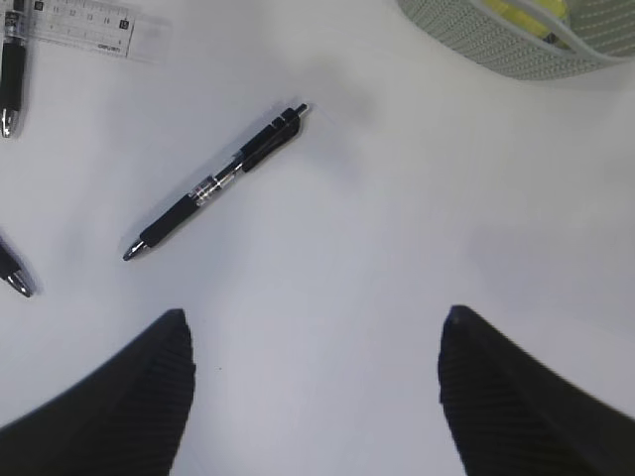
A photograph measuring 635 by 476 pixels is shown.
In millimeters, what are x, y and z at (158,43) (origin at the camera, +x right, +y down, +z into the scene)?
(-100, -110, 305)

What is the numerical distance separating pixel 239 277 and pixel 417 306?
4.77 inches

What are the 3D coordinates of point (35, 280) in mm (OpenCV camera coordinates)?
(-169, 37, 293)

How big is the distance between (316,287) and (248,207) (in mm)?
68

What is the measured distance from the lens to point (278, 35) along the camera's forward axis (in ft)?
1.040

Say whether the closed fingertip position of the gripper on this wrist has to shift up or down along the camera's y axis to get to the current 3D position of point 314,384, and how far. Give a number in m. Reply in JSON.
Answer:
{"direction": "down", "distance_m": 0.083}

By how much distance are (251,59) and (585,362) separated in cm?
31.2

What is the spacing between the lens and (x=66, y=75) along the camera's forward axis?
29.7 cm

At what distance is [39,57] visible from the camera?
0.294m

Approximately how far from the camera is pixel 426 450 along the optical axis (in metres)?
0.331

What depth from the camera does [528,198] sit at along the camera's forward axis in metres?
0.344

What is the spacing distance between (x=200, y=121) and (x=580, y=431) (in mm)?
281

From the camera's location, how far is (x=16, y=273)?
0.285 meters

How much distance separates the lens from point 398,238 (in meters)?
0.329

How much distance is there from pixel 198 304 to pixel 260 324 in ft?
0.134

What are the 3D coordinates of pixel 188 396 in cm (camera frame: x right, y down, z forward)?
(-3.0, 4.0, 11.2)

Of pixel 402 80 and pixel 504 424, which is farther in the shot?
pixel 402 80

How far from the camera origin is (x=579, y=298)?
13.76 inches

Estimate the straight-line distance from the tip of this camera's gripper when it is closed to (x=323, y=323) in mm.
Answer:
204

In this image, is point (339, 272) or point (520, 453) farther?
point (339, 272)

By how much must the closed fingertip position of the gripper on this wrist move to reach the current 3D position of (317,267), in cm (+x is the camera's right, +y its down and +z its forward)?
(0.0, 0.6, 19.9)

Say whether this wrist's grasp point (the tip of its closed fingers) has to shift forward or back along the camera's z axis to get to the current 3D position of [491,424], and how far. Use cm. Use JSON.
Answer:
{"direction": "back", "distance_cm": 3.1}

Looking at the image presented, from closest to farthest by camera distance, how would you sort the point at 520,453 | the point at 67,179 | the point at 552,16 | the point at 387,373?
the point at 520,453, the point at 552,16, the point at 67,179, the point at 387,373

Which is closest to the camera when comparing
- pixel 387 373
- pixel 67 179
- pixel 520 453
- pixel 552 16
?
pixel 520 453

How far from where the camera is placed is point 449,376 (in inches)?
4.38

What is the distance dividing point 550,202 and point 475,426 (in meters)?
0.286

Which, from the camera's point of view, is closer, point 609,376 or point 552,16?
point 552,16
